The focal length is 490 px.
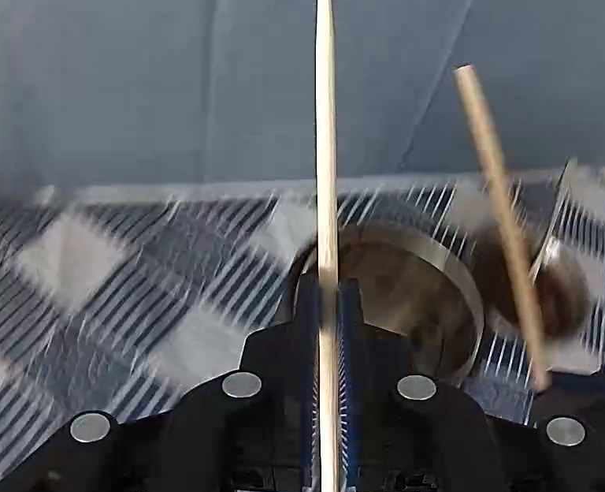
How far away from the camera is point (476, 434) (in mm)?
71

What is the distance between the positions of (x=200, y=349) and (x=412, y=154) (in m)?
0.290

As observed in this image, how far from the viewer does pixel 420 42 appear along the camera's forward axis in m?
0.373

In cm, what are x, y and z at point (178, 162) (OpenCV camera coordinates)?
(-11.1, -7.3, 41.9)

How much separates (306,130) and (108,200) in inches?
7.69

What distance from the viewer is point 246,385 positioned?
85 millimetres

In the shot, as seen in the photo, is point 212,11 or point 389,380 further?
point 212,11

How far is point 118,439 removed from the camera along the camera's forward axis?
0.240 feet

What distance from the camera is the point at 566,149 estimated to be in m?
0.565

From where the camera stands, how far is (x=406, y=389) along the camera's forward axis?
8.4 cm

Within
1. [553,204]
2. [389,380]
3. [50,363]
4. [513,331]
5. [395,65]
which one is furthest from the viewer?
[553,204]

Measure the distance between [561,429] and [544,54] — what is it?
0.455 meters

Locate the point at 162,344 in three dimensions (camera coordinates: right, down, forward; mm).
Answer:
(-107, 78, 360)

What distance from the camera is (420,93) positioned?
0.420m

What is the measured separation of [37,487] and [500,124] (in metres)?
0.527

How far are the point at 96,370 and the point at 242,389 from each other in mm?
295

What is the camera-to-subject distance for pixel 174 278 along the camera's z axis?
398 millimetres

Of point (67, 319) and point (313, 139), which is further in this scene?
point (313, 139)

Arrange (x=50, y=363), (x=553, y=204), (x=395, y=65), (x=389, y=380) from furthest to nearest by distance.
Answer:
1. (x=553, y=204)
2. (x=395, y=65)
3. (x=50, y=363)
4. (x=389, y=380)

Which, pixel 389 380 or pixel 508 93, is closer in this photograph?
pixel 389 380

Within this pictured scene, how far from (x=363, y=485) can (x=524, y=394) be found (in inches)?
14.89

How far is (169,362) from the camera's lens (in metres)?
0.352

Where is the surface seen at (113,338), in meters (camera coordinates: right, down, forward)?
(-0.146, 0.075, 0.353)
